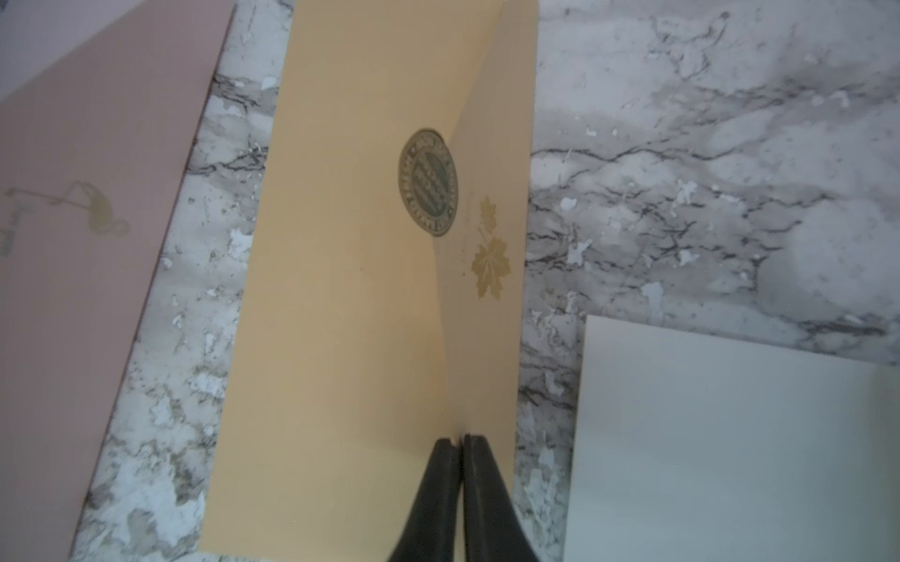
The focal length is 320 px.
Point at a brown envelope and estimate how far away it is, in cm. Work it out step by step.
Pixel: (376, 361)
Edge pixels: (248, 271), (521, 286)
Size in the image = √((521 - 248)² + (286 - 271)²) = 273 px
Actual size ≈ 10.4 cm
Depth = focal length · actual size / size in the image = 320 · 10.4 / 273 = 12.2 cm
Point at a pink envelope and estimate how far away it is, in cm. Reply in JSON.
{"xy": [98, 125], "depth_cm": 11.0}
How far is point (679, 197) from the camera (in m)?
0.13
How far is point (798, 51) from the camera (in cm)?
14.0
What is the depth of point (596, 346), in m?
0.12
